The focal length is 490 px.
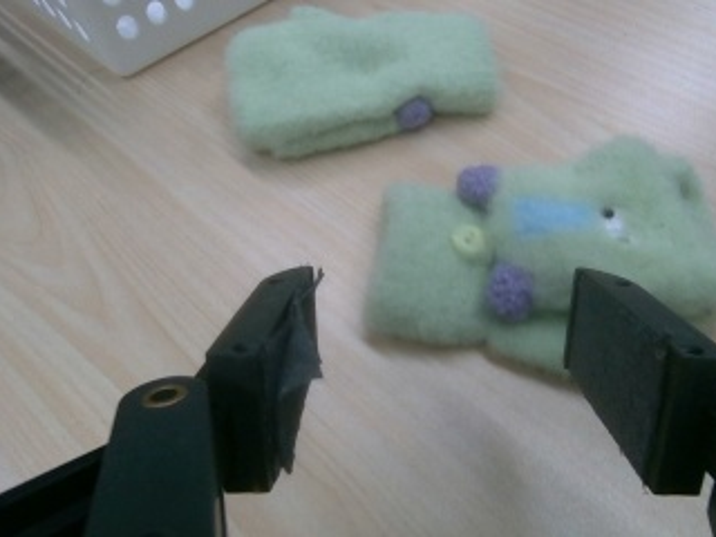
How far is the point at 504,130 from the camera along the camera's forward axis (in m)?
0.201

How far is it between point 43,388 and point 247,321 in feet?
0.384

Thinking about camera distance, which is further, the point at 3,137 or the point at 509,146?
the point at 3,137

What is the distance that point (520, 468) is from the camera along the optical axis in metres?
0.131

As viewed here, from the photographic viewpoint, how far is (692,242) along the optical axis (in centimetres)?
13.9

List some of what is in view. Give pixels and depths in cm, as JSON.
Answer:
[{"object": "yellow button", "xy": [468, 242], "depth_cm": 15.4}]

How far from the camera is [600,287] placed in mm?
85

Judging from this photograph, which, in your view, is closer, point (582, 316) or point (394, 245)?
point (582, 316)

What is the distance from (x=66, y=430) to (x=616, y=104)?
24.0cm

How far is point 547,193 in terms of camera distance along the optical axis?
0.153 metres

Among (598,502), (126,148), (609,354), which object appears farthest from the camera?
(126,148)

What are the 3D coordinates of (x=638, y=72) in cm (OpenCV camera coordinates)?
(13.0, -9.1, 21.4)

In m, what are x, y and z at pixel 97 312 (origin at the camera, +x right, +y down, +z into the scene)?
(-0.088, 0.015, 0.172)

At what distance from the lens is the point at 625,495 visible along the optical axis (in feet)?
0.409

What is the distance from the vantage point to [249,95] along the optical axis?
198 millimetres

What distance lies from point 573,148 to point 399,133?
0.072 meters

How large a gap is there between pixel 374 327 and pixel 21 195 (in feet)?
0.511

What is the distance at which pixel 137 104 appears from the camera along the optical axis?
0.230 m
